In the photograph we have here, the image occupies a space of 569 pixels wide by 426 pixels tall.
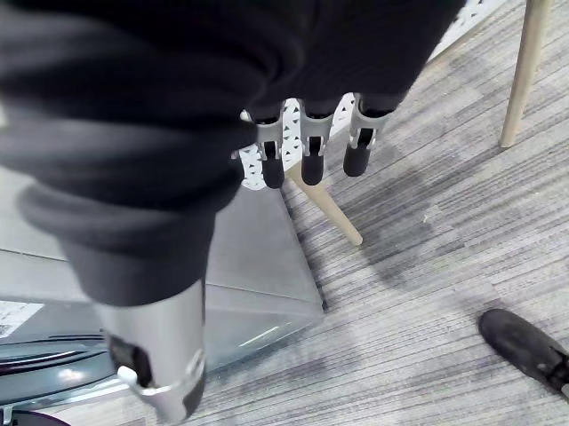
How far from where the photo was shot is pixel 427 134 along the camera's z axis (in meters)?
0.559

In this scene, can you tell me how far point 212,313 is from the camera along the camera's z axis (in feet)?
1.126

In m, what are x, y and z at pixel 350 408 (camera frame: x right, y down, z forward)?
(0.143, 0.328, 0.506)

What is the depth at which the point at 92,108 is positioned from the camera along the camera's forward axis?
0.045 meters

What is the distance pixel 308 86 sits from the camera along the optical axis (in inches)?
3.04

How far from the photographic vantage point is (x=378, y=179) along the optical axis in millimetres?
581

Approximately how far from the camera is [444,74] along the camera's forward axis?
574mm

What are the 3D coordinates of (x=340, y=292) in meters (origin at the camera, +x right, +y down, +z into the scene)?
(0.136, 0.131, 0.555)

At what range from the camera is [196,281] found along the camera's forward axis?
0.072m

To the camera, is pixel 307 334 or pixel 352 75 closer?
pixel 352 75

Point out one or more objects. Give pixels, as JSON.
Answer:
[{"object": "pale wooden chair leg", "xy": [324, 204]}, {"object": "perforated basket wall", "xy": [253, 168]}]

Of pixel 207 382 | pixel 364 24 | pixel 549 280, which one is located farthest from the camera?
pixel 207 382

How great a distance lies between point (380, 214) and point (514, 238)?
0.691 feet

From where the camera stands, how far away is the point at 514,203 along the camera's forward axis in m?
0.468

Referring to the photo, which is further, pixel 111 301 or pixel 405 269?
pixel 405 269

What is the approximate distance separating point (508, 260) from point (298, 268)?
0.345 m

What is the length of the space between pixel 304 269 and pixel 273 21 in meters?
0.539

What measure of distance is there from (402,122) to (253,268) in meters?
0.447
